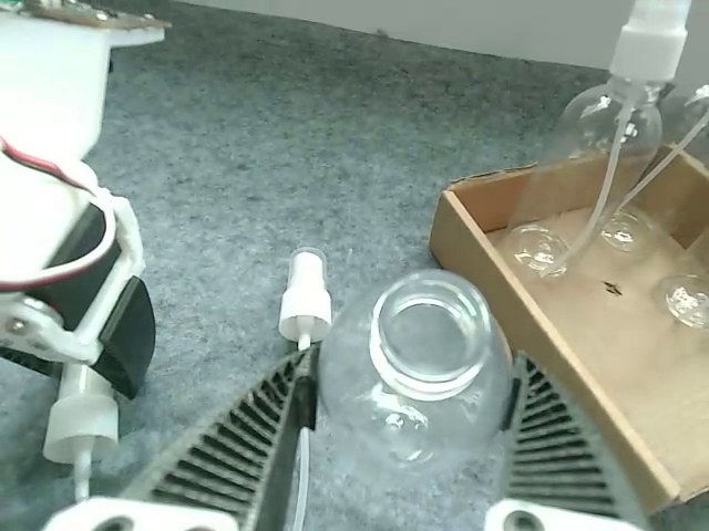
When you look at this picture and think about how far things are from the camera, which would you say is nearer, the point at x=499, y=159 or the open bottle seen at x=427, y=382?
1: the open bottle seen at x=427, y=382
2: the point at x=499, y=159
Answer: 1
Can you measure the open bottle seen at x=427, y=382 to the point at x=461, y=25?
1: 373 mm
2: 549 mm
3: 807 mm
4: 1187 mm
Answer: 1
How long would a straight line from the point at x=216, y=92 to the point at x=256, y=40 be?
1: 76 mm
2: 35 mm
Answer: 1
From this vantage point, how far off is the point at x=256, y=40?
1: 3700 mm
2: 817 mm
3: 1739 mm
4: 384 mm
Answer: 4
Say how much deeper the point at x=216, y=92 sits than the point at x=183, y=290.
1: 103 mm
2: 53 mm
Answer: 1
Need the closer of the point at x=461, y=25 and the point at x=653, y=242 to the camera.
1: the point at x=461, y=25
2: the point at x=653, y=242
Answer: 2
